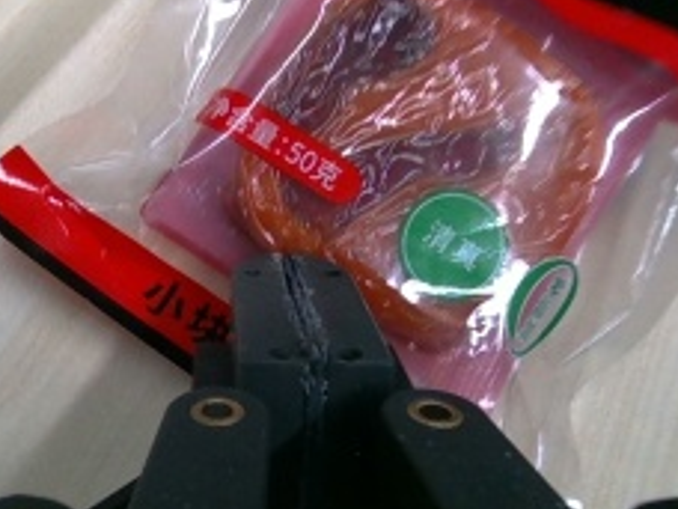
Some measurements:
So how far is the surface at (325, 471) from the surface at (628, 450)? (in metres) 0.082
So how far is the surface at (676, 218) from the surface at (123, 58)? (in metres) 0.122
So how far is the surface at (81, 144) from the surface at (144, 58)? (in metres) 0.024
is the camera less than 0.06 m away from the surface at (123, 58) no
